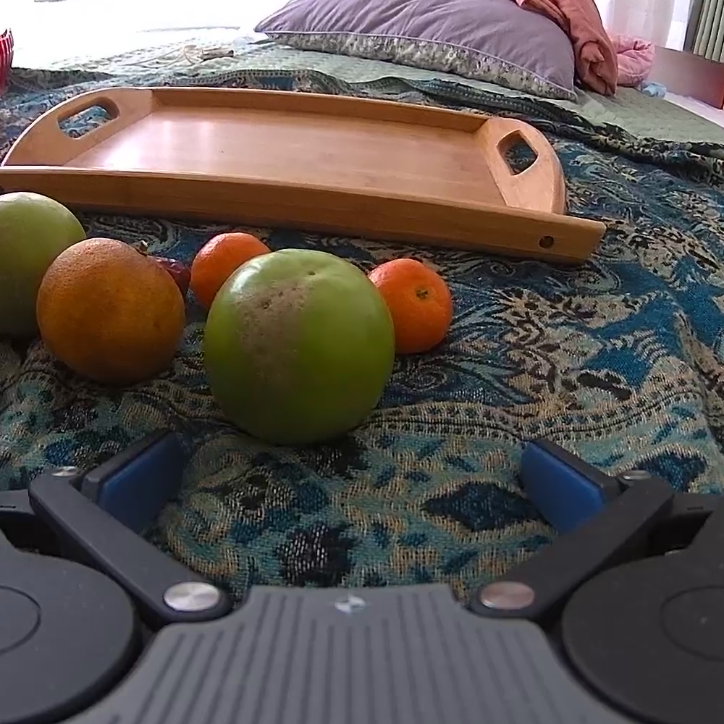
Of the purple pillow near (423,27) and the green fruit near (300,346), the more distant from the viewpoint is the purple pillow.
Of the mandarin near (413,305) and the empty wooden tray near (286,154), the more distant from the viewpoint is the empty wooden tray.
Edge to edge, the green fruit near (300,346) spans 5.3 centimetres.
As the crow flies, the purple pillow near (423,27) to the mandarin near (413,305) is 91.8 centimetres.
